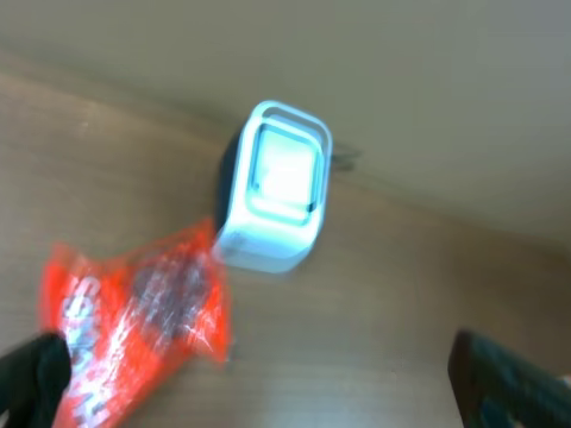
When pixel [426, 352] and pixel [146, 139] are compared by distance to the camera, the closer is pixel [146, 139].
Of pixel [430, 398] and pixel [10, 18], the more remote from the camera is pixel [430, 398].
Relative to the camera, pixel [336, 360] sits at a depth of 376 millimeters.
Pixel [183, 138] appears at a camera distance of 390 millimeters.
